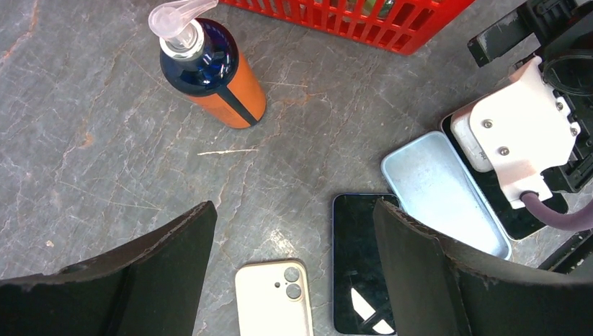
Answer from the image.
(1) I'd like the distance from the camera to the point at column 533, row 226.
(a) 4.1 centimetres (b) 15.9 centimetres (c) 8.0 centimetres (d) 31.3 centimetres
Solution: (d)
(2) I'd like the distance from the camera to the light-blue phone case at column 442, row 195.
(a) 66.4 centimetres (b) 32.7 centimetres (c) 273.3 centimetres (d) 134.7 centimetres
Solution: (b)
(3) I'd like the distance from the camera to the point at column 386, row 189.
(a) 59.5 centimetres (b) 10.5 centimetres (c) 18.7 centimetres (d) 33.4 centimetres
Solution: (d)
(4) I'd like the distance from the camera to the point at column 102, row 83.
(a) 36.6 centimetres (b) 24.7 centimetres
Solution: (a)
